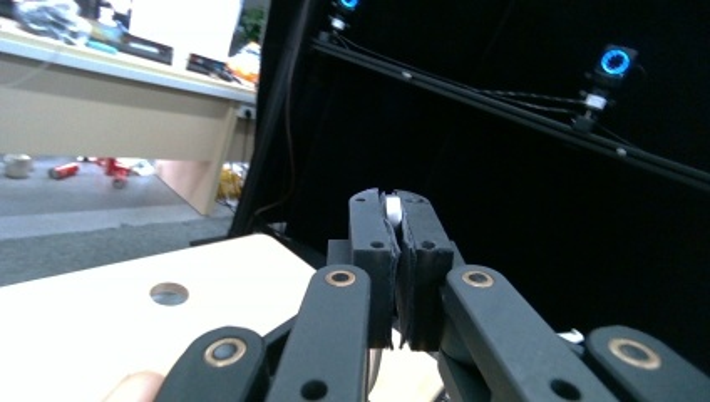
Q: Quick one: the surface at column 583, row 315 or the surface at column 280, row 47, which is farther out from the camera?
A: surface at column 280, row 47
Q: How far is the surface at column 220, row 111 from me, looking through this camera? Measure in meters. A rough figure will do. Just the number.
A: 1.82
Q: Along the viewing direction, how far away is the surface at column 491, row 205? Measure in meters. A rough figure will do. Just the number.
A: 1.18
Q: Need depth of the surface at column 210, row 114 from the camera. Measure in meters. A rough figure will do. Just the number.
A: 1.79
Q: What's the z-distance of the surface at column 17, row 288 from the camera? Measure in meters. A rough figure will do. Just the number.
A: 0.40
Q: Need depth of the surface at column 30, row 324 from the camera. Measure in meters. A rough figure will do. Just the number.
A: 0.37
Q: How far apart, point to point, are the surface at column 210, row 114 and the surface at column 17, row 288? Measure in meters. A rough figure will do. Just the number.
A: 1.52
